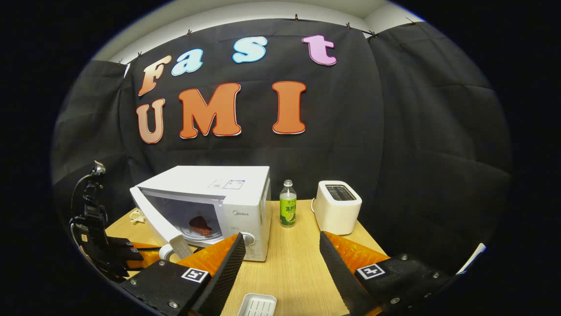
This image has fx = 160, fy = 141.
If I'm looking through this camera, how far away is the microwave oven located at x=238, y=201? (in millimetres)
304

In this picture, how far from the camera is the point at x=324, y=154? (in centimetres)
76.7

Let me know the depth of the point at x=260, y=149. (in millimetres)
764

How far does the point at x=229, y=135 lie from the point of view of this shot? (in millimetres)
749

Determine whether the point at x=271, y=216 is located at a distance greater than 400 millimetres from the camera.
Yep.

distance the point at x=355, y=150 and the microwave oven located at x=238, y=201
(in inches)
26.9

